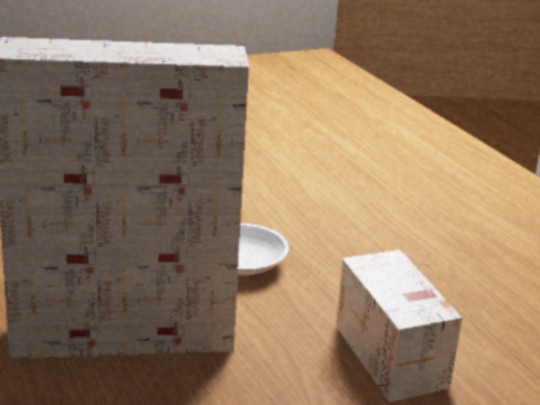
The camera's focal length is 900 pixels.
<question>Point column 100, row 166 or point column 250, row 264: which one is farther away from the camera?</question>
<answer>Looks like point column 250, row 264.</answer>
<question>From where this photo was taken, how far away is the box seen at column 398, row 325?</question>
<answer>799 mm.</answer>
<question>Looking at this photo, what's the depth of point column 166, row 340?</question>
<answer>875 mm from the camera.</answer>
